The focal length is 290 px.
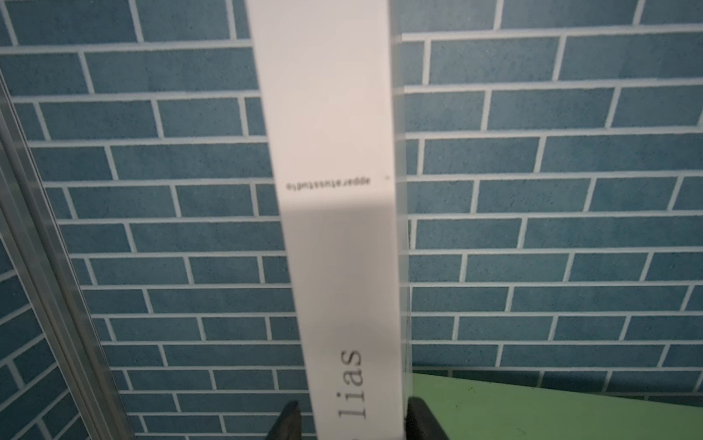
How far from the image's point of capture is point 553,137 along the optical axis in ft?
1.009

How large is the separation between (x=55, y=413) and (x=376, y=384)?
516 millimetres

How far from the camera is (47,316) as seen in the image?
1.127ft

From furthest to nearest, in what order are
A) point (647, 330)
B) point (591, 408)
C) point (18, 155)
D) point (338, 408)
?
point (647, 330)
point (18, 155)
point (591, 408)
point (338, 408)

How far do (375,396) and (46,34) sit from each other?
437mm

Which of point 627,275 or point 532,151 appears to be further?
point 627,275

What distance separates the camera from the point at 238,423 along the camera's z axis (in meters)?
0.423

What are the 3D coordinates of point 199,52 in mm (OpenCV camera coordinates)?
(-152, -154, 300)

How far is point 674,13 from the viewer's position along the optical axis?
27.7 cm

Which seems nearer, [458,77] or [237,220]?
[458,77]

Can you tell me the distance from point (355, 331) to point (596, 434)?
0.314 metres

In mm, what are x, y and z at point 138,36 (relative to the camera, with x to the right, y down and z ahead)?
(-209, -167, 298)

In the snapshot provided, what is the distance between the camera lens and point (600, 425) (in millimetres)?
244

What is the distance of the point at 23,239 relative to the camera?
31.9 centimetres

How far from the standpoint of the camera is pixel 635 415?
25.2cm

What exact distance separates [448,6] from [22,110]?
44.8 centimetres

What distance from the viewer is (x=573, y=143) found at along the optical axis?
0.308 metres

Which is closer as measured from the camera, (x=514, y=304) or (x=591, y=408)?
(x=591, y=408)

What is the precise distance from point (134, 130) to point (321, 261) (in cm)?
35.7

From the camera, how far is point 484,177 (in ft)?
1.051

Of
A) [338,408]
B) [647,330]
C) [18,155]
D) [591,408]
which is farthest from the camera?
[647,330]

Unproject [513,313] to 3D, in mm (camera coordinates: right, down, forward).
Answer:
(210, 114, 361)

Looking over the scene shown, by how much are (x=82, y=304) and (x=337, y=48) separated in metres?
0.489
